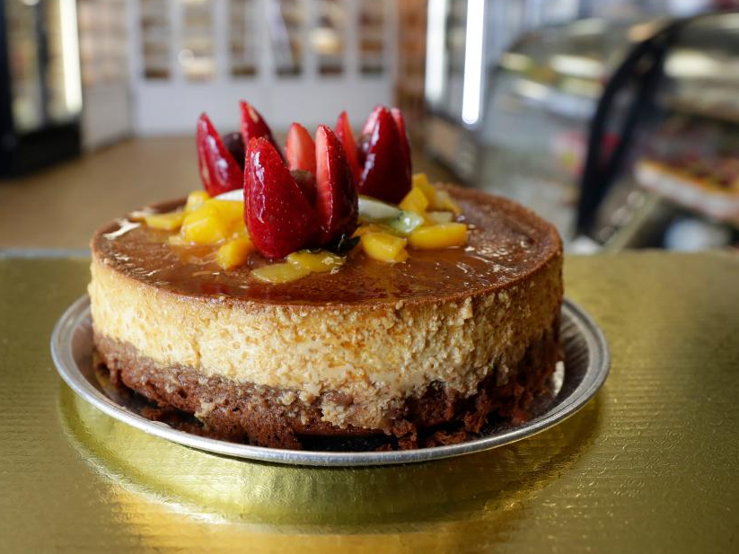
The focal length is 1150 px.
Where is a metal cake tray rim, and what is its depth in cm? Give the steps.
Location: (571, 393)
Opposite edges: (77, 393), (598, 389)
Span in the image = √((598 − 77)² + (393 − 389)²) = 521 px
Real span ≈ 21.1 cm
Distance from the camera = focal length × real span / span in the image = 1150 × 21.1 / 521 = 46.6 cm
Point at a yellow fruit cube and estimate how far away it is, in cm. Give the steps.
Location: (438, 236)
Opposite edges: (409, 241), (465, 233)
Span in the image = √((465 − 409)² + (241 − 233)²) = 57 px
Real span ≈ 2.6 cm
Distance from the camera = focal length × real span / span in the image = 1150 × 2.6 / 57 = 52.5 cm
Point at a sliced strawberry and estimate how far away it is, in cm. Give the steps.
Location: (275, 204)
Opposite edges: (255, 139), (290, 252)
Span in the image = √((290 − 255)² + (252 − 139)²) = 118 px
Real span ≈ 4.9 cm
Distance from the camera = focal length × real span / span in the image = 1150 × 4.9 / 118 = 47.8 cm
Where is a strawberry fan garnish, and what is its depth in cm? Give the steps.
Location: (304, 176)
Opposite edges: (204, 181), (410, 169)
Span in the image = √((410 − 204)² + (181 − 169)²) = 206 px
Real span ≈ 8.9 cm
Distance from the camera = focal length × real span / span in the image = 1150 × 8.9 / 206 = 49.7 cm
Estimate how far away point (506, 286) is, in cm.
47.9
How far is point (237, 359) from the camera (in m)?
0.459
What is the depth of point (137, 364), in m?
0.489
